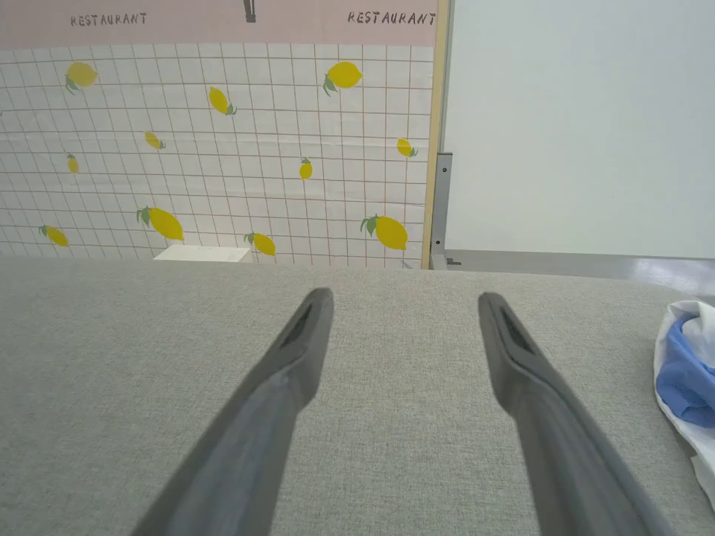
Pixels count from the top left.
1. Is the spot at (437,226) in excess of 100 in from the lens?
Nope
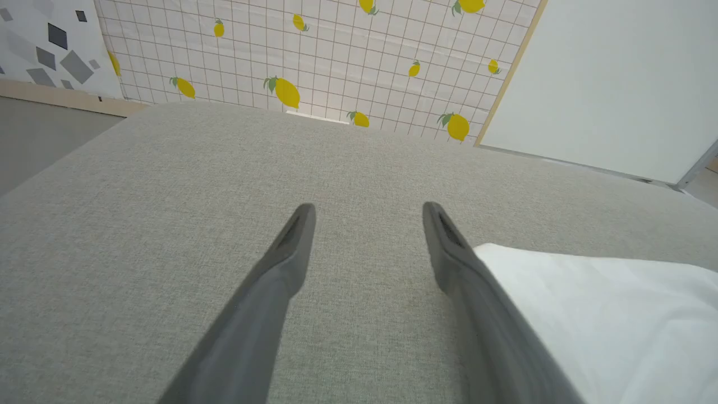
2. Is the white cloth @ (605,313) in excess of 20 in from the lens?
Nope
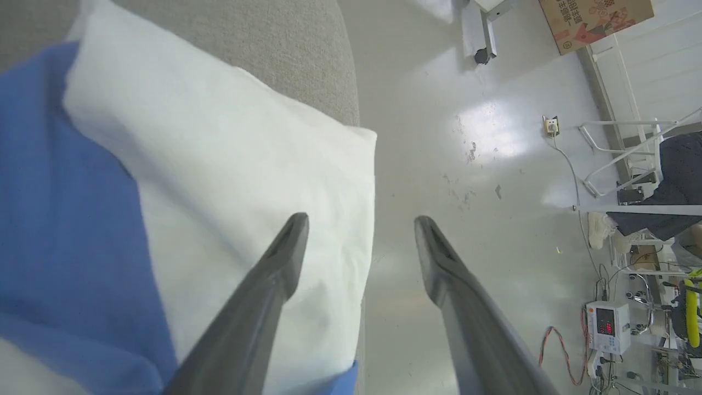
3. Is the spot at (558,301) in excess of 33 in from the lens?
Yep
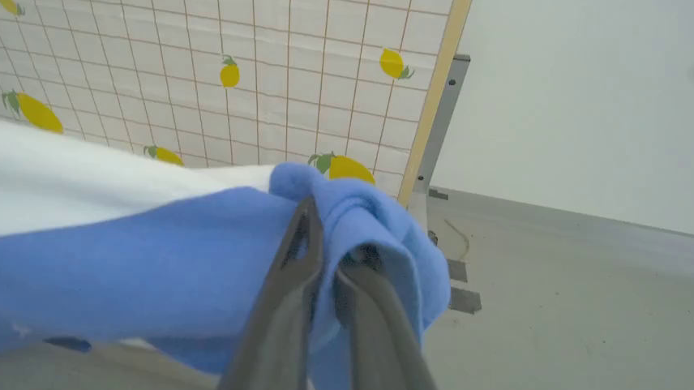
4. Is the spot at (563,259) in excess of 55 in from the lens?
Nope
